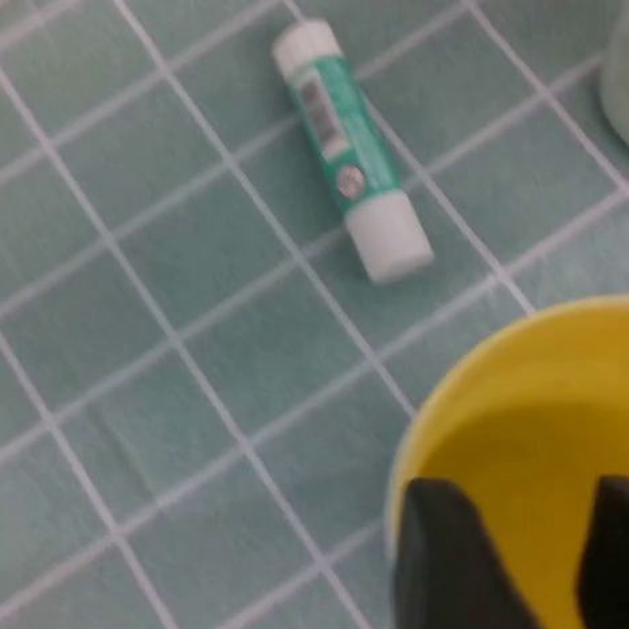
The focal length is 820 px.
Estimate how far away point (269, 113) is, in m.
0.296
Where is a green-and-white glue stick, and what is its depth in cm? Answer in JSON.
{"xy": [354, 151], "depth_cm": 27.0}
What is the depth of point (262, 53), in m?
0.303
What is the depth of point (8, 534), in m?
0.264
